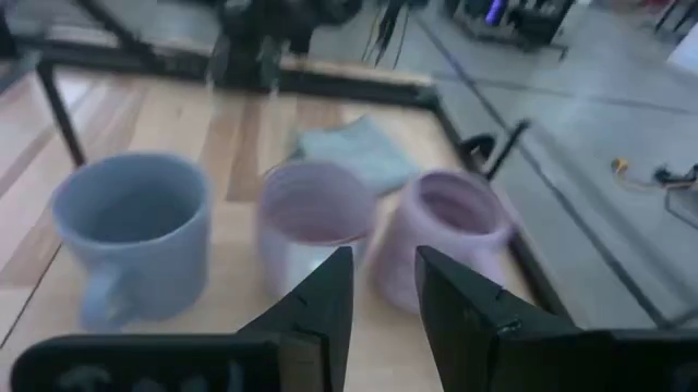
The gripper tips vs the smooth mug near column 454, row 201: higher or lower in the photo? lower
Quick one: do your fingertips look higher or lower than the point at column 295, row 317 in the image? higher
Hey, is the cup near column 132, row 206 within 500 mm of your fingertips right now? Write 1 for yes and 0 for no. 1
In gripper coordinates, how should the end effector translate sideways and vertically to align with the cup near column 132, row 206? left: 165 mm, then down: 37 mm
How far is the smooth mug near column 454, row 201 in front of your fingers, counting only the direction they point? roughly 176 mm
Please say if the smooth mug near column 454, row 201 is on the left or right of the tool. right
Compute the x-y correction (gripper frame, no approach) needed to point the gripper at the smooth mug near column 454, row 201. right: 75 mm, then down: 50 mm
